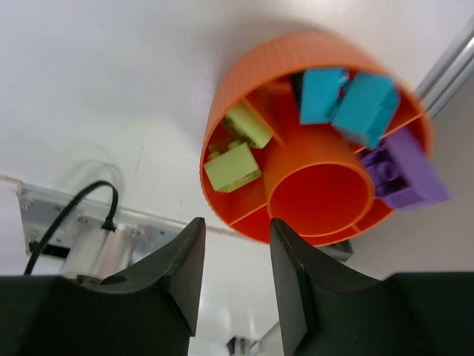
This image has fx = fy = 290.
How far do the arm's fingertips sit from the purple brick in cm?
About 11.1 centimetres.
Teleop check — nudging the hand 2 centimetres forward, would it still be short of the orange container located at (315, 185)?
Yes.
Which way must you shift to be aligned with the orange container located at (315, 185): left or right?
Right.
